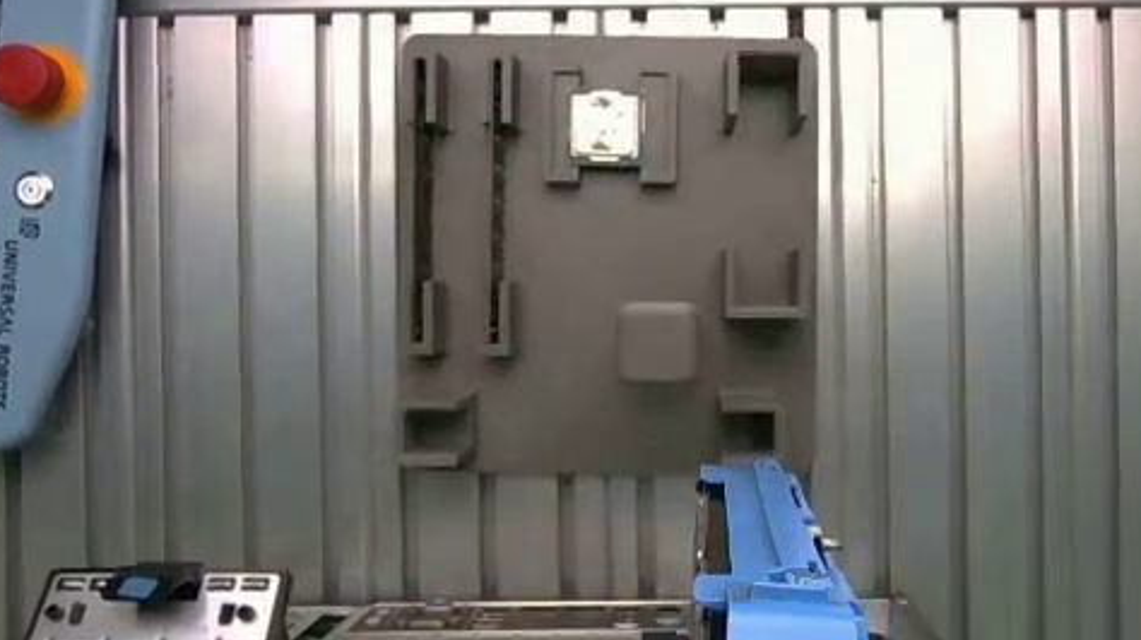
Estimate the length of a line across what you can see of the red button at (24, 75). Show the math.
Actual size ≈ 2.8 cm
Endpoints: (14, 106), (34, 47)
Size in the image = √((34 − 14)² + (106 − 47)²) = 62 px
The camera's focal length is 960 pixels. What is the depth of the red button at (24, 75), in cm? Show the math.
Depth = focal length × actual size / size in the image = 960 × 2.8 / 62 = 43.4 cm
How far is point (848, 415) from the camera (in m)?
0.48
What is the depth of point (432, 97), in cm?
44.8
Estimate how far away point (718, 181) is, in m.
0.47
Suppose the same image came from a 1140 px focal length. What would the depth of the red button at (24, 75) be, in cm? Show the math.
Depth = focal length × actual size / size in the image = 1140 × 2.8 / 62 = 51.5 cm
